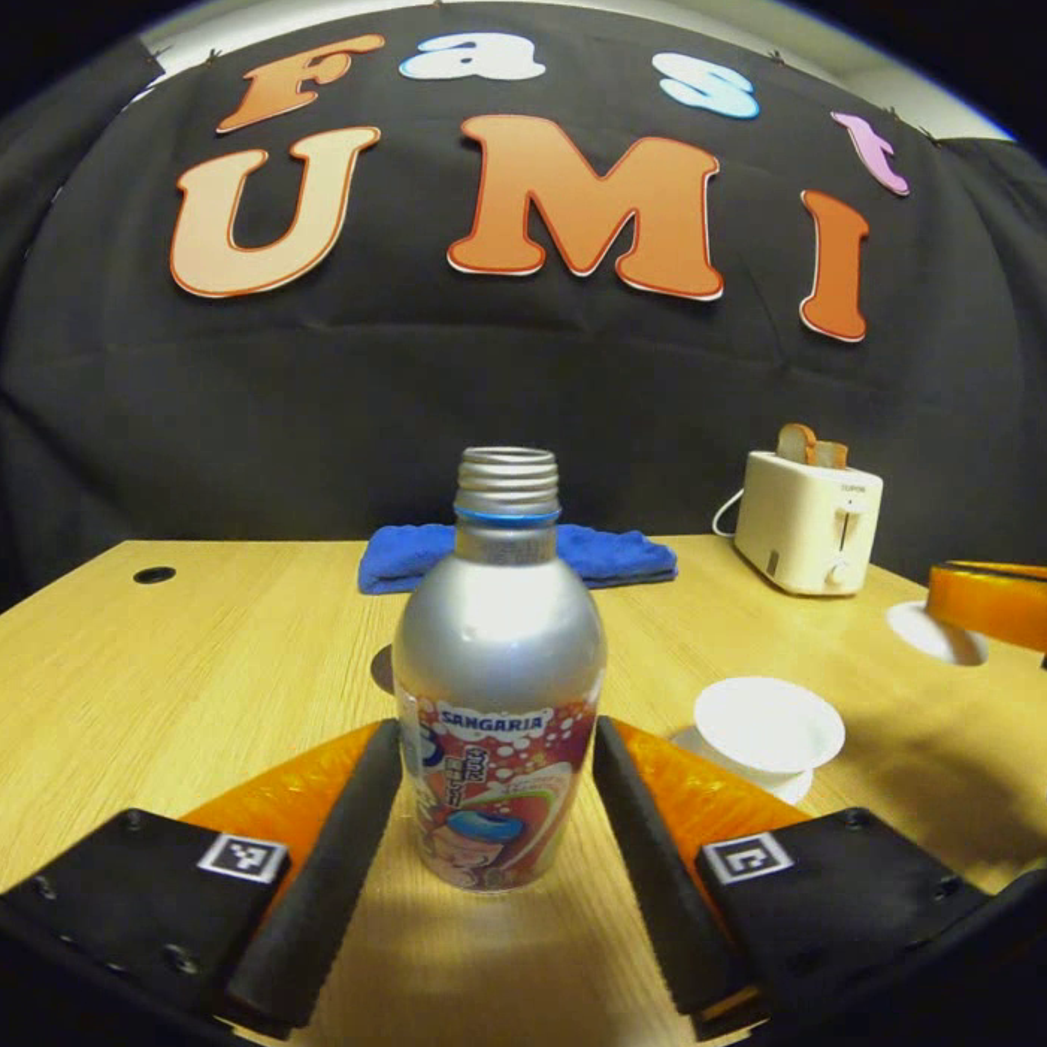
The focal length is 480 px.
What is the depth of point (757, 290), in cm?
52.7
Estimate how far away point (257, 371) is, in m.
0.49
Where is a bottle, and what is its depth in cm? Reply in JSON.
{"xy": [499, 665], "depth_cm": 10.8}
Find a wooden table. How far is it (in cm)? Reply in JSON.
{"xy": [188, 657], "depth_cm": 30.1}
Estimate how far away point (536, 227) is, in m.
0.47
